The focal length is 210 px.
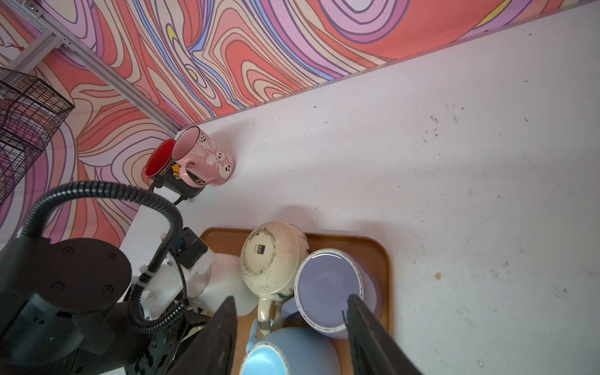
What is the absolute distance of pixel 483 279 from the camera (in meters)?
0.23

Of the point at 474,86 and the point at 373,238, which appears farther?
the point at 474,86

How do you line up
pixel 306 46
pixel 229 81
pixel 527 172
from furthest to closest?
pixel 229 81 > pixel 306 46 > pixel 527 172

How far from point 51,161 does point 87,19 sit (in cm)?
36.4

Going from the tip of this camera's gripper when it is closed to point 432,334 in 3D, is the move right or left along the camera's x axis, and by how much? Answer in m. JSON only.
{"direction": "right", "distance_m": 0.156}

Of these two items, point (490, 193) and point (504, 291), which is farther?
point (490, 193)

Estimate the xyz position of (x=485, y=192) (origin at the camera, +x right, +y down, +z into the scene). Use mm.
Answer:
(246, 6, 263)

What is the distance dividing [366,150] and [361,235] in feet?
0.48

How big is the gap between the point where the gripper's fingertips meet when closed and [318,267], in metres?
0.15

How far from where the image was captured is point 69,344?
163 millimetres

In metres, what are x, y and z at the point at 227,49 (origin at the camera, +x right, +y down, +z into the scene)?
(-0.159, -0.327, 0.536)

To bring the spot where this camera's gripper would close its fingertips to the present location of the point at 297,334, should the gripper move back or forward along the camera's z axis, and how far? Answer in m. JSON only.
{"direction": "forward", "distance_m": 0.138}

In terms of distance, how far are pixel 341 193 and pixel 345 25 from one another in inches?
12.93

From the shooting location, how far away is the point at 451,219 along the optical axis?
26.8 centimetres

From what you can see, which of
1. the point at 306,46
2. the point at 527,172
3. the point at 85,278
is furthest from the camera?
the point at 306,46

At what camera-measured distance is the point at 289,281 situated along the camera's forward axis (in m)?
0.26

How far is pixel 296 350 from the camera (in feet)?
0.70

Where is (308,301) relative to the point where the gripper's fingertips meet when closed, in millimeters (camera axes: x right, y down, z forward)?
(19, 63, 129)

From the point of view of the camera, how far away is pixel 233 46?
0.52 metres

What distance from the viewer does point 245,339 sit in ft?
1.06

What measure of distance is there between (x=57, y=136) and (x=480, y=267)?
0.94m

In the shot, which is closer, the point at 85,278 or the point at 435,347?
the point at 85,278

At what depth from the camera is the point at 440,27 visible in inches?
15.58

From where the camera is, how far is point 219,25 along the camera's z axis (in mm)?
493

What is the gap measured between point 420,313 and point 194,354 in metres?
0.27

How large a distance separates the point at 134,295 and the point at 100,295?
0.07 metres

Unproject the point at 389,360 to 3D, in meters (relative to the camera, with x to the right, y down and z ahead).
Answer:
(0.029, 0.047, 0.061)
